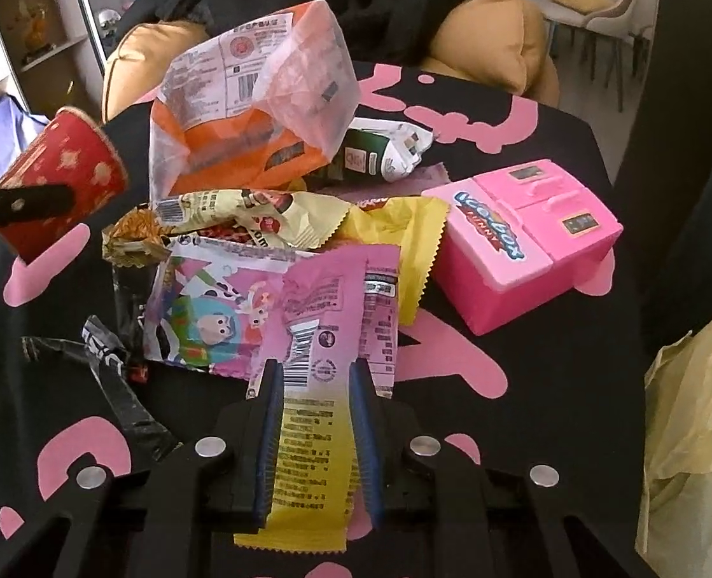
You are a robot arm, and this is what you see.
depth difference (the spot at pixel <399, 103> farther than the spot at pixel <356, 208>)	0.164 m
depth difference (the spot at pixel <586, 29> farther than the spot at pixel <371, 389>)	1.219 m
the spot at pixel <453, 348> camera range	0.197 m
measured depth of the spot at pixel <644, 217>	0.504 m
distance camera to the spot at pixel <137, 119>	0.363 m
